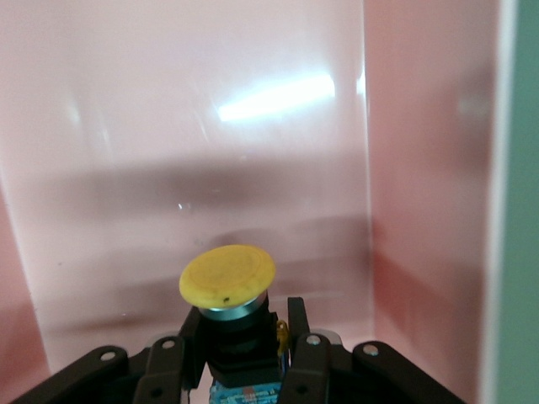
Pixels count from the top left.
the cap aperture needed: 0.041 m
